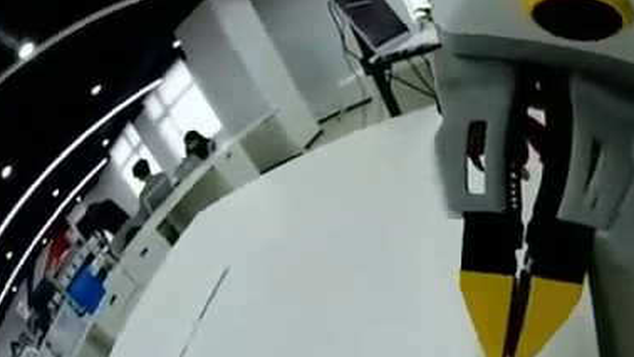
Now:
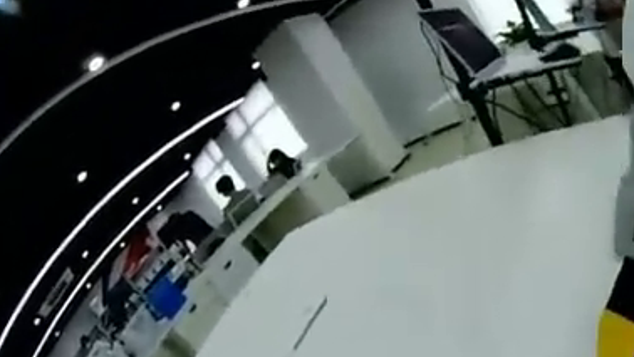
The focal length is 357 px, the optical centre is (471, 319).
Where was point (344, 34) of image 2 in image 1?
[265, 10]
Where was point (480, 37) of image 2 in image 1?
[389, 13]
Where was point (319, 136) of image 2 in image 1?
[234, 115]
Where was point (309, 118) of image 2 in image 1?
[225, 96]
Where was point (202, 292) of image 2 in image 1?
[120, 282]
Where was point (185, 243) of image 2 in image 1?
[103, 234]
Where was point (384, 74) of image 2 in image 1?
[302, 50]
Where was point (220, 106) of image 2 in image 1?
[139, 88]
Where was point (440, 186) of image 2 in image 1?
[335, 157]
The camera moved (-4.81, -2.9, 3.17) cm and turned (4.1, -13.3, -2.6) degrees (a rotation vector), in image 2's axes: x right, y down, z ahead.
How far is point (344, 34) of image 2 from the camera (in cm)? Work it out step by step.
Same point in image 1: (265, 10)
Lens distortion: too large to triangulate
Depth by eye ≈ 353.9 cm
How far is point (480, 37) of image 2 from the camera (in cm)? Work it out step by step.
Same point in image 1: (389, 13)
Lens distortion: too large to triangulate
Depth by eye ≈ 79.8 cm
